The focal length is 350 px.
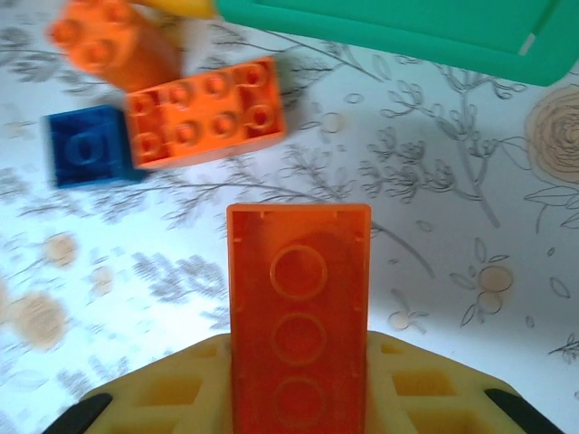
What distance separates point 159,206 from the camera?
0.165 meters

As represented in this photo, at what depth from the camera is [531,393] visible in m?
0.142

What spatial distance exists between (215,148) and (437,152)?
3.57 inches

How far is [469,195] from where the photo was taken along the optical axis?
145 millimetres

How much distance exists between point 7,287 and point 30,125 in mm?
84

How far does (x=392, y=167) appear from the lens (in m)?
0.149

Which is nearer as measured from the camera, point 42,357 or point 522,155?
point 522,155

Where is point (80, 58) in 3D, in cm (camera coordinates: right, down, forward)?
(-7.7, -5.8, 12.7)

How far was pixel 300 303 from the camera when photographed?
7.9cm

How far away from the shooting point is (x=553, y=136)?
0.139 metres

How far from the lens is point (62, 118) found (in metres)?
0.147

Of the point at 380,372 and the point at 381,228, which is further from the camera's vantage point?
the point at 381,228

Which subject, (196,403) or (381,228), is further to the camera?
(381,228)

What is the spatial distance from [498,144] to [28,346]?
0.241 m

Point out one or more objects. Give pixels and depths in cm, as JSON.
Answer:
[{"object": "held brick", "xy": [298, 308], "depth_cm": 7.9}]

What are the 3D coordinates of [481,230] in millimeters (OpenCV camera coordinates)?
(78, 5, 144)

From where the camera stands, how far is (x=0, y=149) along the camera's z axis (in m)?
0.178

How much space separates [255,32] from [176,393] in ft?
0.480
